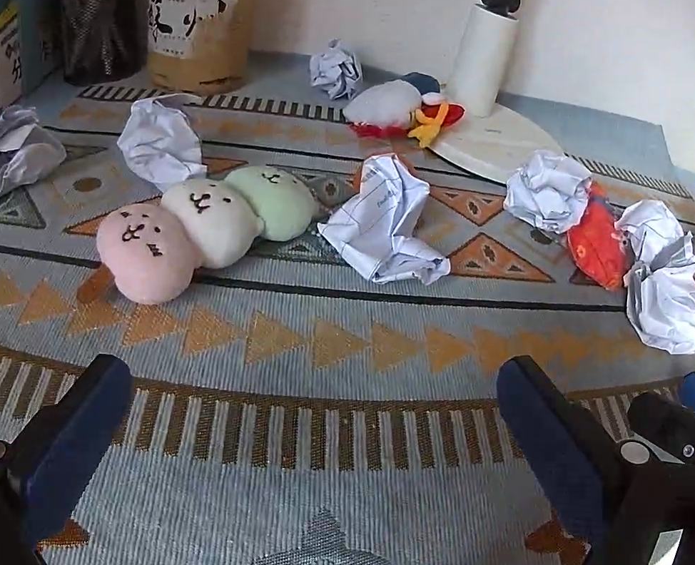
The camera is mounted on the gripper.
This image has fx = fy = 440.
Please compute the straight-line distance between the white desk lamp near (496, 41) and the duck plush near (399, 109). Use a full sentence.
The estimated distance from the duck plush near (399, 109) to the white desk lamp near (496, 41) is 121 millimetres.
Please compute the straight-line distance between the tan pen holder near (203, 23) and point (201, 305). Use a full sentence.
The estimated distance from point (201, 305) to the tan pen holder near (203, 23) is 240 millimetres.
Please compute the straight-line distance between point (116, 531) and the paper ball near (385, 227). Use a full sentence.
The estimated distance from the paper ball near (385, 227) to point (116, 531) is 184 millimetres.
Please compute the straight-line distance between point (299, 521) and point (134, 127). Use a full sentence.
The estimated distance from point (134, 127) to point (299, 521) is 214 millimetres.
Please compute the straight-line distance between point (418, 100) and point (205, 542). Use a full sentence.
The estimated distance from point (205, 542) to point (418, 100) is 316 millimetres.
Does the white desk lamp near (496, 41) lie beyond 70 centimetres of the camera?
no
